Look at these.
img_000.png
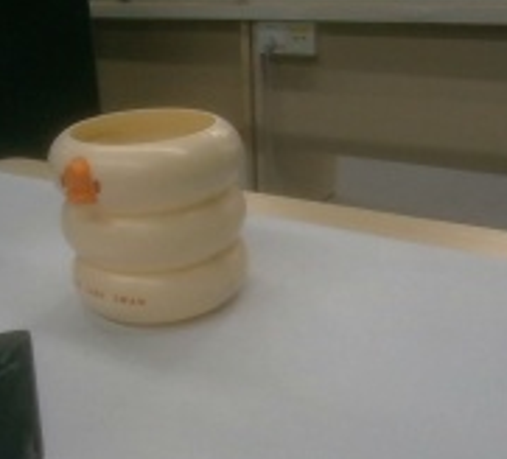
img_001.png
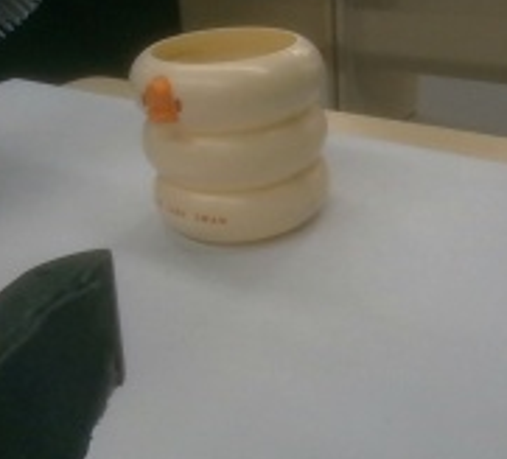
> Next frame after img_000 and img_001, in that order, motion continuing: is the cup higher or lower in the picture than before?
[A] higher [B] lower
A
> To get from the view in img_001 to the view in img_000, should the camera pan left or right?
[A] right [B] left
A
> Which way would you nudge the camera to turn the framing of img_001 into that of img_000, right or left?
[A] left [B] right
B
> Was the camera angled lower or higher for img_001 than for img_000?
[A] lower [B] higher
A
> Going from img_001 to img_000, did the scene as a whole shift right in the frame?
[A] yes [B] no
B
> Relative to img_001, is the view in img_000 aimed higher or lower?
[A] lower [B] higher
B
